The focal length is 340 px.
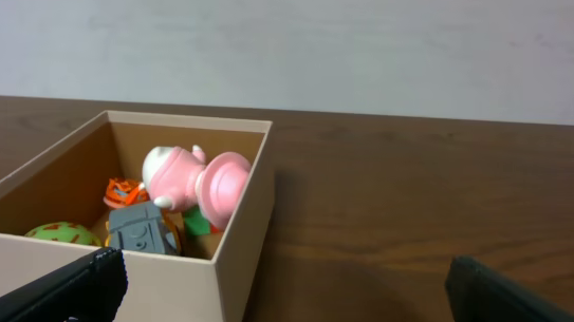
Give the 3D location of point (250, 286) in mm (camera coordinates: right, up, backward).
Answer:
(-30, -103, -284)

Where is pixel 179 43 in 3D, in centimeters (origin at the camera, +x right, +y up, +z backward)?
(-18.1, 19.7, -56.8)

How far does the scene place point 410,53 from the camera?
1.714 ft

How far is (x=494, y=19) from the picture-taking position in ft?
1.586

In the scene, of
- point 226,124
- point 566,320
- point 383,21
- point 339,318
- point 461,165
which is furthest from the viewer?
point 383,21

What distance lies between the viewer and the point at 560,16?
1.543 ft

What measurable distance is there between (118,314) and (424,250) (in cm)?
26.4

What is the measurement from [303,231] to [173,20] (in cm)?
41.1

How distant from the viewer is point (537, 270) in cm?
31.0

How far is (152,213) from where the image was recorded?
0.879 feet

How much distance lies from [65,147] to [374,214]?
311mm

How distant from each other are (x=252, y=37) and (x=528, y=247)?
1.498ft

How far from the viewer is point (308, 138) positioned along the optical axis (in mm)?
520

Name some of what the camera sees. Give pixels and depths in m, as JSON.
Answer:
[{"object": "container", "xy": [239, 250], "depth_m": 0.239}]

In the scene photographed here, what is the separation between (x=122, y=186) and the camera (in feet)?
1.150

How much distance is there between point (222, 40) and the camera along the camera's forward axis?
0.554m

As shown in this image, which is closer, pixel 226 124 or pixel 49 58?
pixel 226 124

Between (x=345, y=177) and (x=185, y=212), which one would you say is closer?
(x=185, y=212)
